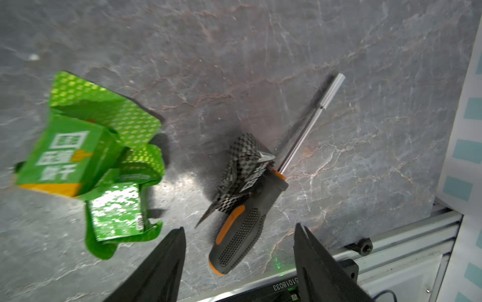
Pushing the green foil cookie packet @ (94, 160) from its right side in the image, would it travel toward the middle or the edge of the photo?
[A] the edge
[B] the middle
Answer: A
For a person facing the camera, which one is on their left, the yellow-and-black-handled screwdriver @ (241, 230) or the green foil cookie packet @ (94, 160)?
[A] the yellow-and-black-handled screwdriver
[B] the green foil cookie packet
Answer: A
